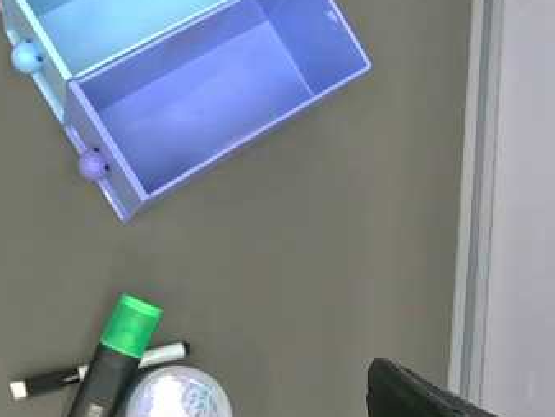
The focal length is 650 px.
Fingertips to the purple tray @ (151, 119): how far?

Roughly 30.2cm.

